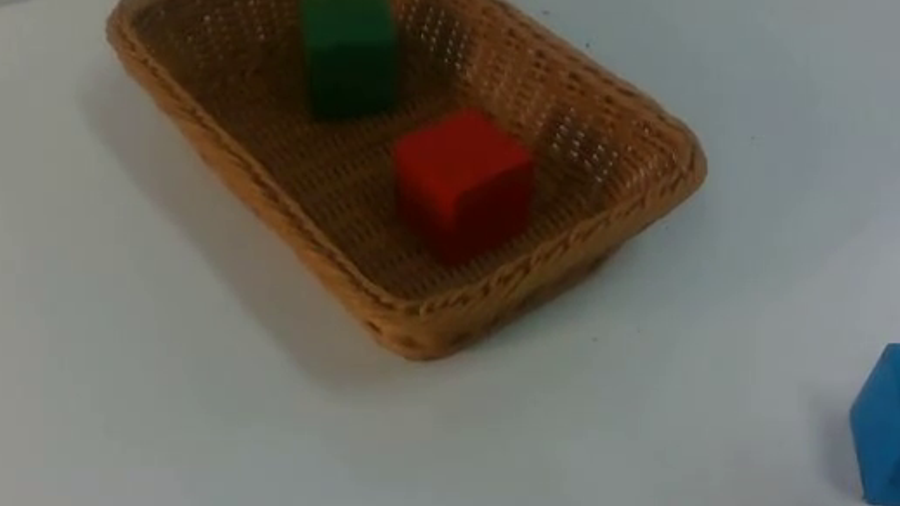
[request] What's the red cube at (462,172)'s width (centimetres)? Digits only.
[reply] 7.1
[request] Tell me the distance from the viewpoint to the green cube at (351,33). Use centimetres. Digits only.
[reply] 57.3
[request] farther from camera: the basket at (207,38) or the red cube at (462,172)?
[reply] basket
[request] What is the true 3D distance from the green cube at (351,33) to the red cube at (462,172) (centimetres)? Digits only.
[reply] 12.3
